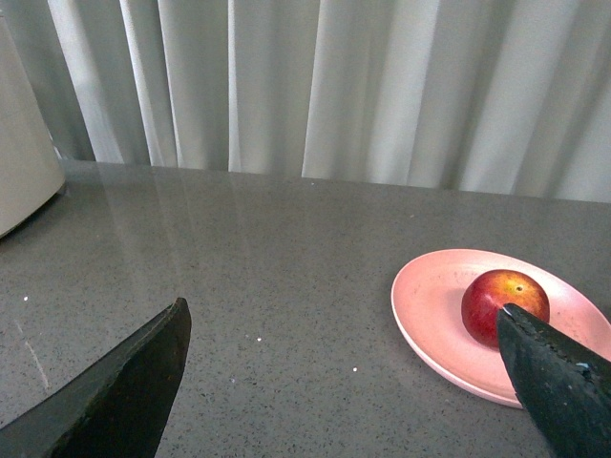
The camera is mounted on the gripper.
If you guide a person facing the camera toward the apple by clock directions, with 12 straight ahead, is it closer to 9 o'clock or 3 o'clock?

9 o'clock

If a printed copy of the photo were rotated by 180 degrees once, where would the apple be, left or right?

left

